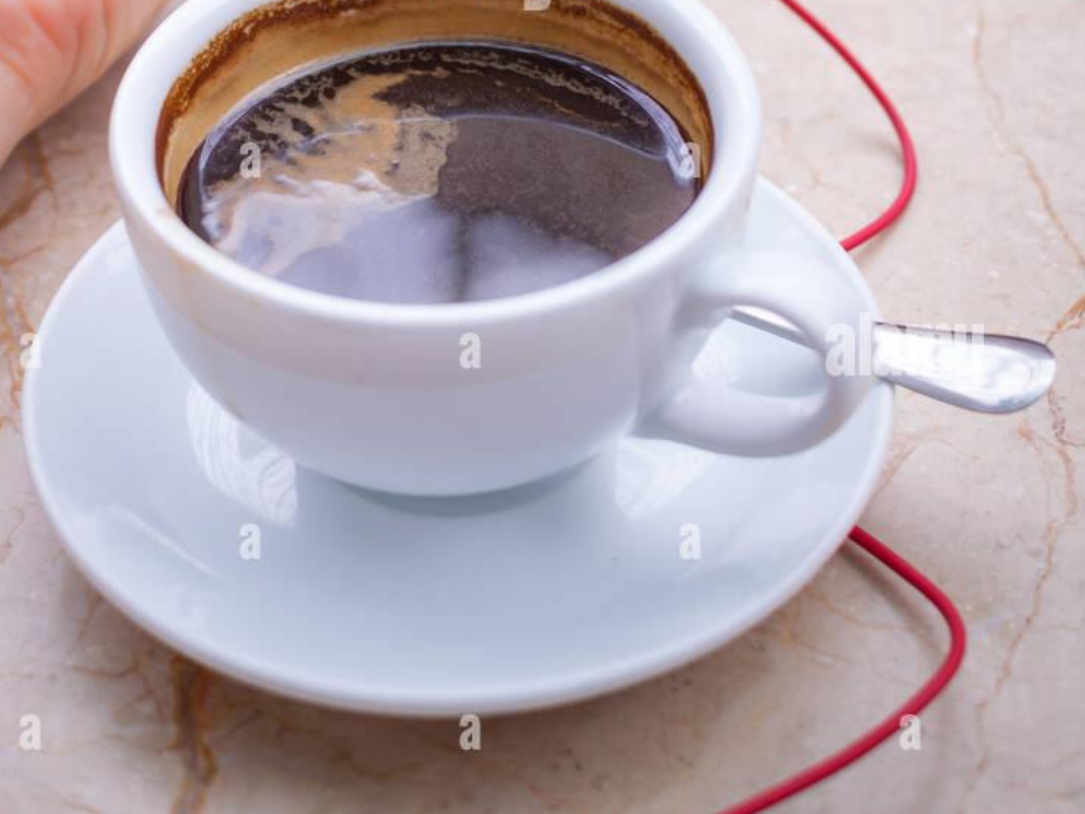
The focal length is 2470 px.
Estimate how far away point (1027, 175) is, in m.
0.516
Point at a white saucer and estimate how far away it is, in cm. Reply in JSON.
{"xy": [421, 561], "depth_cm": 41.0}
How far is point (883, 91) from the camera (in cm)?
54.0
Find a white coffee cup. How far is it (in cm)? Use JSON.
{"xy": [527, 346], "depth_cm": 38.1}
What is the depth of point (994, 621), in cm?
42.4
